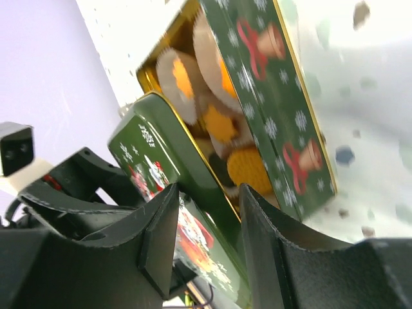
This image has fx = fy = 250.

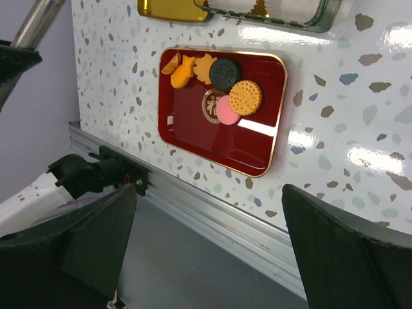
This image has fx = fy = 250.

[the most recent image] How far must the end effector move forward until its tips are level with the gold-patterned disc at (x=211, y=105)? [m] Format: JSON {"value_m": 0.245}
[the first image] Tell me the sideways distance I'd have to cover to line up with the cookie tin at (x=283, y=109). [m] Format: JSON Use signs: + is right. {"right_m": 0.048}
